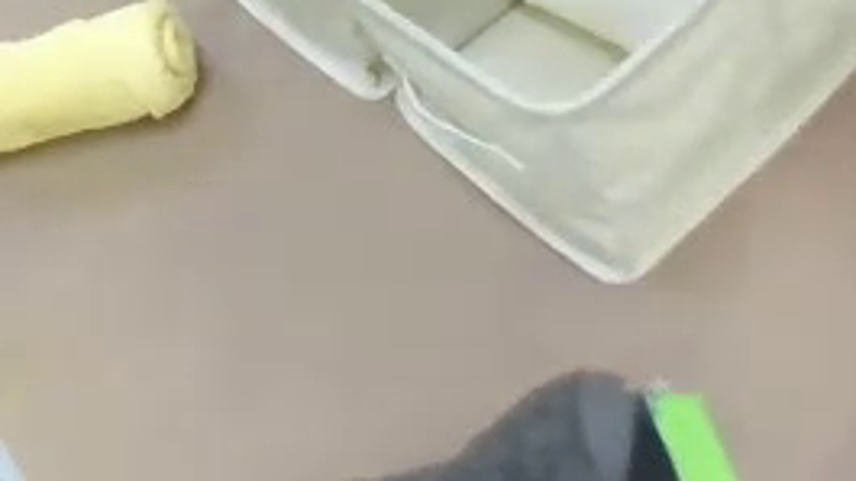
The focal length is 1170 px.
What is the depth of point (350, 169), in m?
0.748
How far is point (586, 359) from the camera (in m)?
0.596
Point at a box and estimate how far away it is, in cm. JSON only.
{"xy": [602, 143], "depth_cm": 53.8}
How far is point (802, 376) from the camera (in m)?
0.539
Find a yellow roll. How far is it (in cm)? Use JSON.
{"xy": [108, 69], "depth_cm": 80.8}
